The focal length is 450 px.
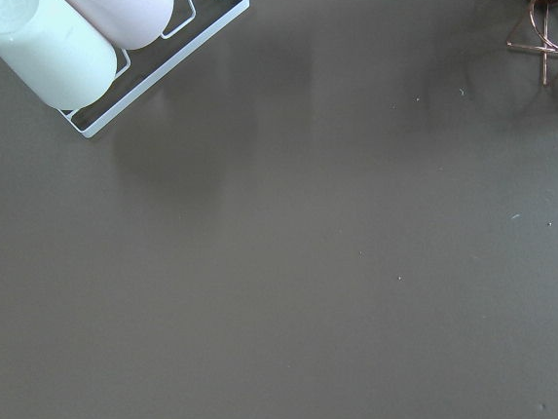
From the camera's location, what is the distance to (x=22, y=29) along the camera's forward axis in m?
0.316

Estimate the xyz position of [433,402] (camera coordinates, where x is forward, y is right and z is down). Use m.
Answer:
(0.389, 0.134, 0.168)

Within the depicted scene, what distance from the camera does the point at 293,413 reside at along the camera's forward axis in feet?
1.284

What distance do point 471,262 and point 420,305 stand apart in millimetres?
64

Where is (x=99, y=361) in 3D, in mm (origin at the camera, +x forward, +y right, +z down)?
(409, -161, 136)

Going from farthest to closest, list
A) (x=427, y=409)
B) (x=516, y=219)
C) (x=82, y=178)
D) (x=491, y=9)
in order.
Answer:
1. (x=491, y=9)
2. (x=82, y=178)
3. (x=516, y=219)
4. (x=427, y=409)

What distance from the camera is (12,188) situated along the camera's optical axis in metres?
0.454

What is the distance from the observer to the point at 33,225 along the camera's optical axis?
443 mm

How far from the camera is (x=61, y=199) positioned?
449mm

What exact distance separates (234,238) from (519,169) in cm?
28.6

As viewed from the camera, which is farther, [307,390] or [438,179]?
[438,179]

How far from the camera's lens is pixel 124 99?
0.463 meters

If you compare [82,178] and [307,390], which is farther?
[82,178]

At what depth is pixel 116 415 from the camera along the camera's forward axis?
397 millimetres

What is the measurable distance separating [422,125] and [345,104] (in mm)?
80

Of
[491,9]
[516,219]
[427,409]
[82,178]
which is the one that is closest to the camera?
[427,409]

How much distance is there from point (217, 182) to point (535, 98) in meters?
0.333

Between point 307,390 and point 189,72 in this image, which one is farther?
point 189,72

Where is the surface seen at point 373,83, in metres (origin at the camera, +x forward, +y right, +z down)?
(0.468, 0.098, -0.131)

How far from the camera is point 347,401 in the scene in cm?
39.2

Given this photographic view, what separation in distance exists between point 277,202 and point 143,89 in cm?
18.4

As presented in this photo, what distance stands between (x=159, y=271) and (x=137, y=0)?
0.233 m

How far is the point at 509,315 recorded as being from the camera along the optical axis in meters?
0.405
